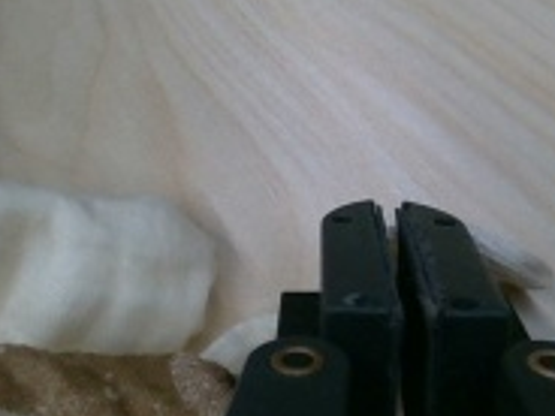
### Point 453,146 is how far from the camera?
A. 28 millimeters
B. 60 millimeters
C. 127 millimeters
C

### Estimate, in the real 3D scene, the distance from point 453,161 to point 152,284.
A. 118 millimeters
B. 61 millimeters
B

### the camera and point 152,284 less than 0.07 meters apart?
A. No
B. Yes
A

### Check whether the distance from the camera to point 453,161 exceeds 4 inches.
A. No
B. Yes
B

